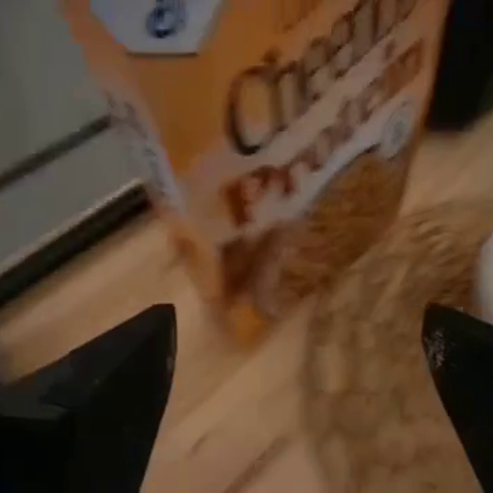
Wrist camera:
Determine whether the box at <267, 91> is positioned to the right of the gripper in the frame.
no
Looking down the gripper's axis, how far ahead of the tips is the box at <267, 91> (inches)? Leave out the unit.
4.3
